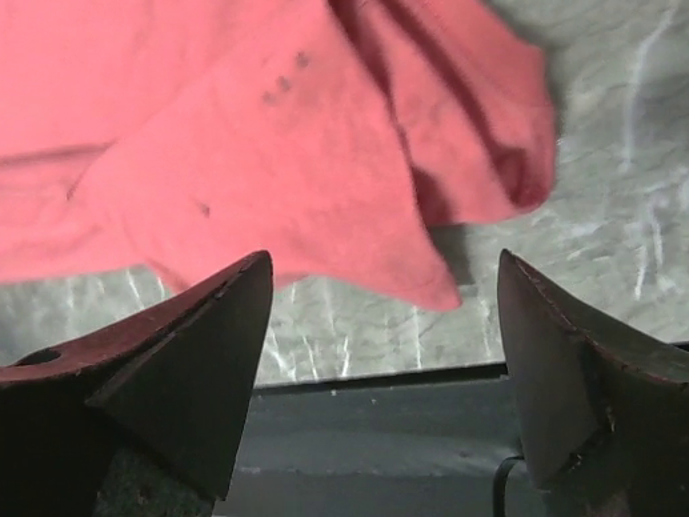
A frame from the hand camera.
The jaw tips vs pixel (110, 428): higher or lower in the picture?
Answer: higher
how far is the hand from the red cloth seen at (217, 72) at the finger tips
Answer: 14.3 cm
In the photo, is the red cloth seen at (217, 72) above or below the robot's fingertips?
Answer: above
